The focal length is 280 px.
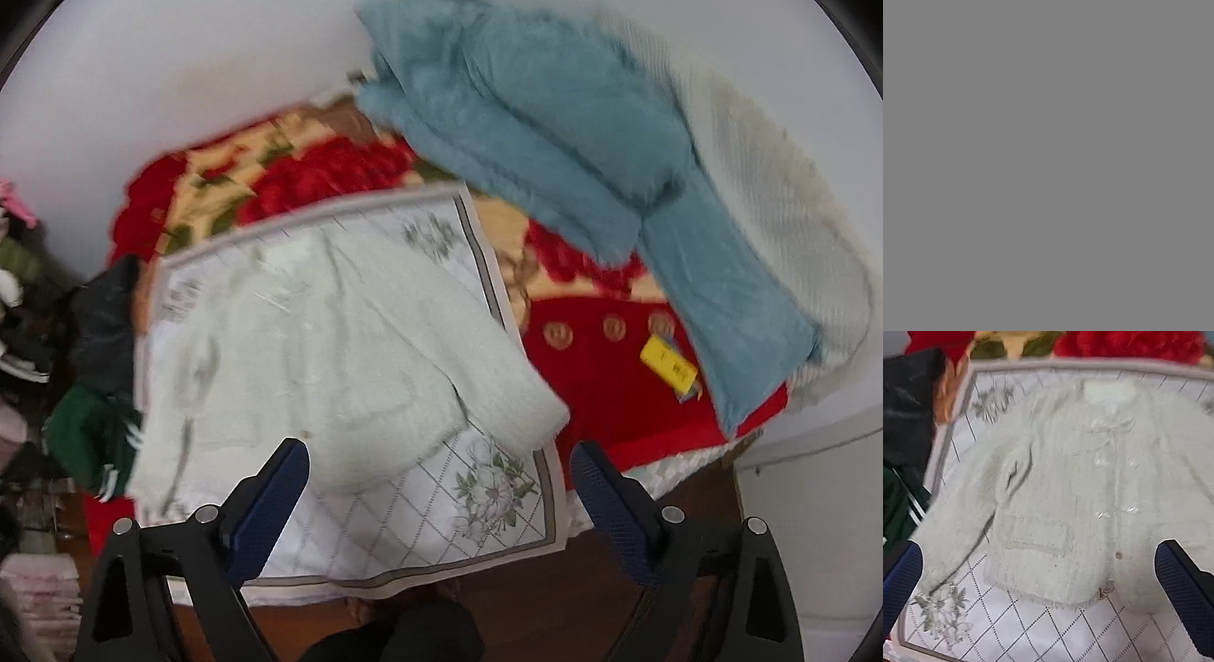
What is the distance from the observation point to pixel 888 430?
662mm

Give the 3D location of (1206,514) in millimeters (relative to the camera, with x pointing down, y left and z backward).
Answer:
(53, -375, -591)

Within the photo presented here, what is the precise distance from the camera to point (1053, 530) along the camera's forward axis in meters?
0.59

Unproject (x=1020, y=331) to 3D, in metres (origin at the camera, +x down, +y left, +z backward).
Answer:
(-0.552, 0.094, -0.821)

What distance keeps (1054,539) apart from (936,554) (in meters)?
0.26

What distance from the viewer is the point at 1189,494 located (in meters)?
0.61

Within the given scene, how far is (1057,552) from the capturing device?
1.896ft

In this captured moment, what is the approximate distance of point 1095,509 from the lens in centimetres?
59.7

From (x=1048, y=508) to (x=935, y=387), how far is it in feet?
1.73

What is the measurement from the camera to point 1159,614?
534mm

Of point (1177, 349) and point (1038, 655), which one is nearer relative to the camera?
point (1038, 655)

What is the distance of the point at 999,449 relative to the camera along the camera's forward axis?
66.3 cm

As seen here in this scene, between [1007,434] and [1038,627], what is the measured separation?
45.6 centimetres

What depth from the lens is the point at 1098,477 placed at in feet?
2.02

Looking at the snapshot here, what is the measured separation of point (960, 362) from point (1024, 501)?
0.53 metres

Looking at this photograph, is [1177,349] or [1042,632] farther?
[1177,349]

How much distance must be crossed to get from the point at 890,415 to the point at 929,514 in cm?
31.9

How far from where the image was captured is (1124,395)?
0.67 m

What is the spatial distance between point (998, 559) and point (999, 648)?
0.652ft

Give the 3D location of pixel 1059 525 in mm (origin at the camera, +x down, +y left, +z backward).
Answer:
(61, -24, -589)
